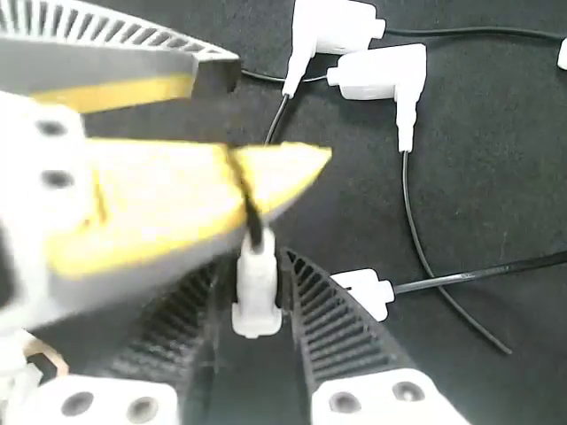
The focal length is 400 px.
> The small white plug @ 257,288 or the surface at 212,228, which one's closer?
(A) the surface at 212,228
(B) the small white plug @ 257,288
A
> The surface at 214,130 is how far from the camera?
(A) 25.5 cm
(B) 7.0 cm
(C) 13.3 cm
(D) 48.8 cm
A
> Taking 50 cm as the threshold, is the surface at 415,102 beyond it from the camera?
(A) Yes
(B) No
B
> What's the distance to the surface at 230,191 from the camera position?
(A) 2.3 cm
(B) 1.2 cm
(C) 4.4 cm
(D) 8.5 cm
D
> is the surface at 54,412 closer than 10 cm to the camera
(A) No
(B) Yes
B
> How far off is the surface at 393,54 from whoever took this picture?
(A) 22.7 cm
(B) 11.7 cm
A
